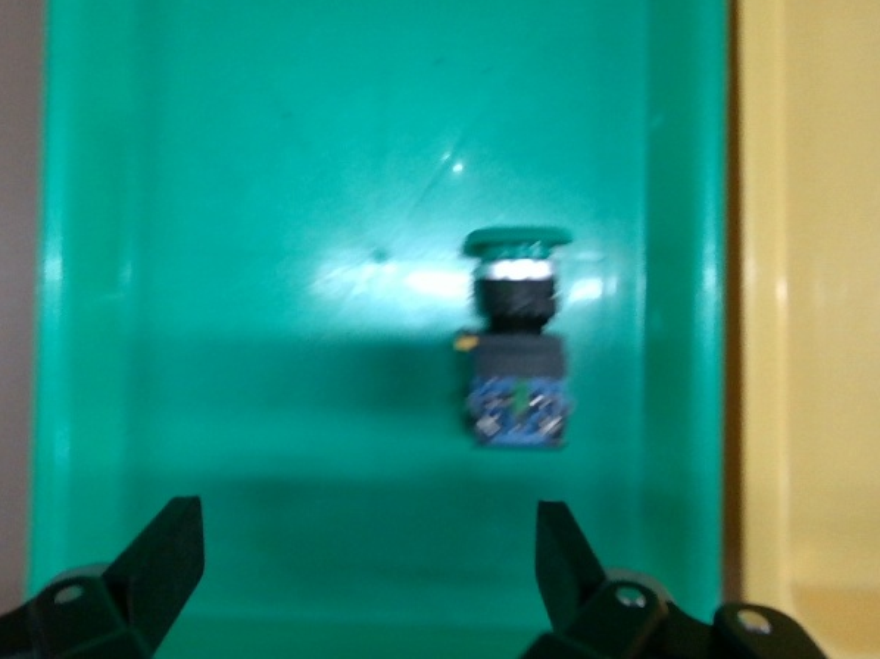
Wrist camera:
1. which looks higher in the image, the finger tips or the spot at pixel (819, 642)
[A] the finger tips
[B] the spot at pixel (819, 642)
[A]
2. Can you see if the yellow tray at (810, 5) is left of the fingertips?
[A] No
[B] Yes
[A]
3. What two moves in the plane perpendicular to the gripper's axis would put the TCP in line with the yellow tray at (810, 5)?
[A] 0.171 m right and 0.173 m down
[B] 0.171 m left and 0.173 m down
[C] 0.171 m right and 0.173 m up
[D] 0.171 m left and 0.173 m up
[C]
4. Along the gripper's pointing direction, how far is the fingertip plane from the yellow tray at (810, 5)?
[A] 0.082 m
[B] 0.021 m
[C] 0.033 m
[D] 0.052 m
[A]
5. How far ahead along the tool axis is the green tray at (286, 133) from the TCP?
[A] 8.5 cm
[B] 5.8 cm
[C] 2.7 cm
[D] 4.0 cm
[A]
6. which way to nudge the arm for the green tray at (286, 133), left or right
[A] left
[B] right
[A]
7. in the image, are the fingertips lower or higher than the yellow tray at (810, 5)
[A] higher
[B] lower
[B]
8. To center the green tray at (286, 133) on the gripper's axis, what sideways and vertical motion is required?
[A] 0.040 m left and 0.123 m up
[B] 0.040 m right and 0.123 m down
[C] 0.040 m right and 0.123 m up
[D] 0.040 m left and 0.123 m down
[A]
